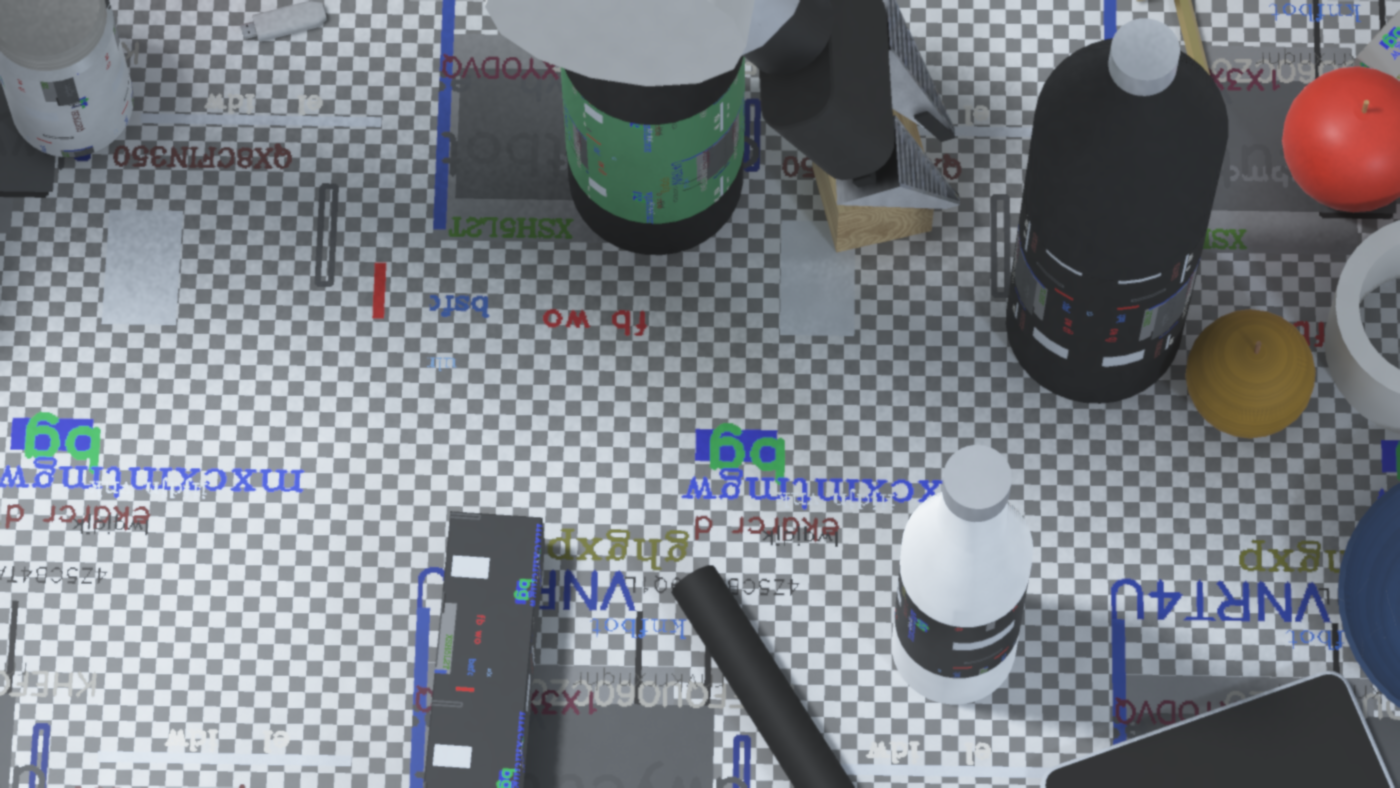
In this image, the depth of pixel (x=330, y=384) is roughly 241cm.
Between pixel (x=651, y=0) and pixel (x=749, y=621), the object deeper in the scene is pixel (x=749, y=621).
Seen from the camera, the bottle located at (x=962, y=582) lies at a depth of 220cm.
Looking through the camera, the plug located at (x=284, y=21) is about 248cm away.
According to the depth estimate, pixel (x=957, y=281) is 243cm from the camera.
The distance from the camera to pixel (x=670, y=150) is 232cm.
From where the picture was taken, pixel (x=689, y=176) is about 235cm away.
